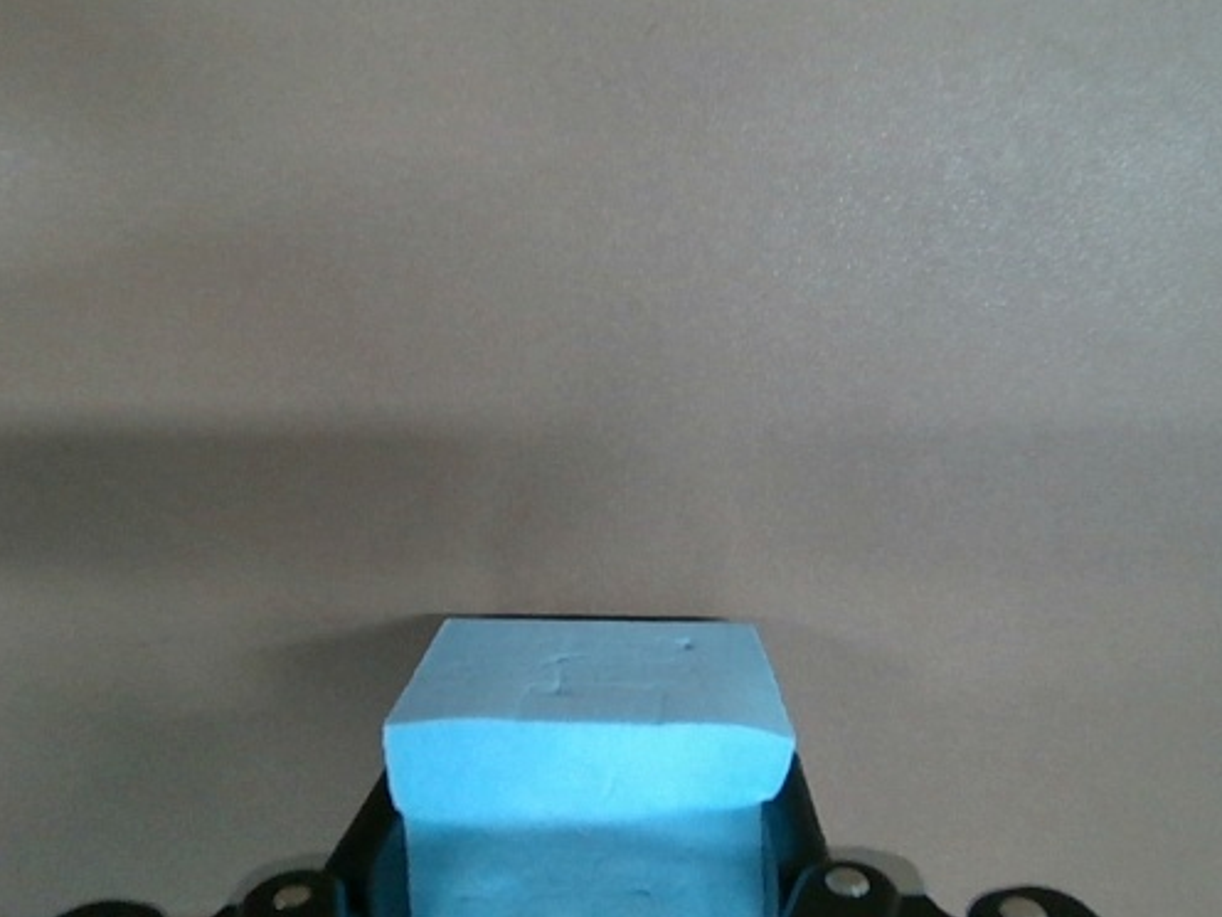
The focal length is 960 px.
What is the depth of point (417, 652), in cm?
19.9
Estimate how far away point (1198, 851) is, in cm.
21.2
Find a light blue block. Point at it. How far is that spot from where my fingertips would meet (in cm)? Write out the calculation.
Where the fingertips would meet: pixel (593, 797), depth: about 16.4 cm
Light blue block: pixel (582, 767), depth: about 13.1 cm
Ahead = object depth - fingertip depth = 13.1 - 16.4 = -3.3 cm
Right of the fingertips: about 0.1 cm
Down from the fingertips: about -1.6 cm
Distance = sqrt(ahead^2 + right^2 + down^2) = sqrt((-3.3)^2 + 0.1^2 + (-1.6)^2) = 3.7 cm
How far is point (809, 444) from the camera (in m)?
0.199
